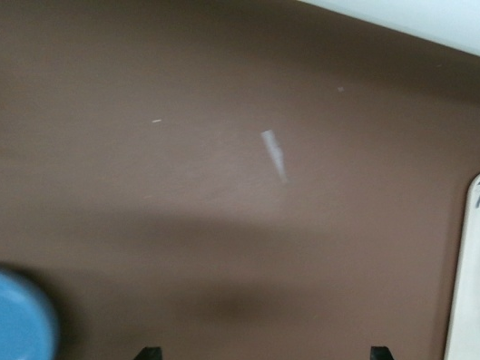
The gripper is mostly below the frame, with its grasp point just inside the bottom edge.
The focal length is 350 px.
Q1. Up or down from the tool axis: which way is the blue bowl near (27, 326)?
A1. down

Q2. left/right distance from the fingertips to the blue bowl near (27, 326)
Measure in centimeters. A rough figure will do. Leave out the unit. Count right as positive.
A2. -22

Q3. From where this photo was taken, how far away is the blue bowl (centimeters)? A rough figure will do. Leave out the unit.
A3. 30

